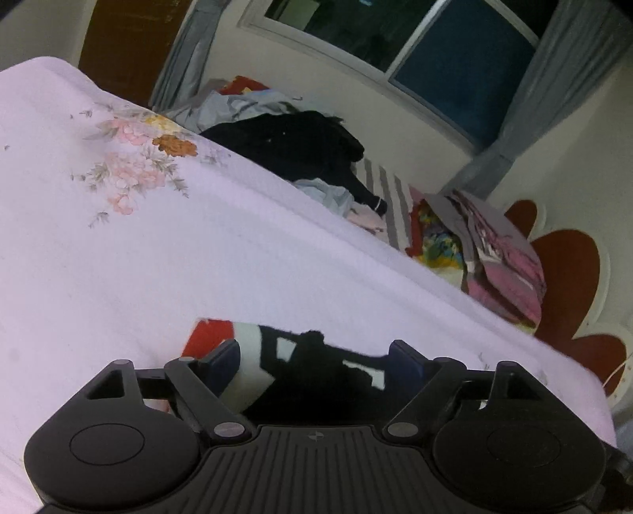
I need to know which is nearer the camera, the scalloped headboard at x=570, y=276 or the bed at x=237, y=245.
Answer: The bed
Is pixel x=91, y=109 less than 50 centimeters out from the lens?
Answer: Yes
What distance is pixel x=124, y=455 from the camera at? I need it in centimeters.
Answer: Approximately 4.4 centimeters
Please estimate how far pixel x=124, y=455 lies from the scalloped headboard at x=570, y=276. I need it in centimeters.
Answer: Approximately 161.8 centimeters
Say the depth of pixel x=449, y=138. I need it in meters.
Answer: Approximately 1.509 meters
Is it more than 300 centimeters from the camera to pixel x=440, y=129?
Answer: No
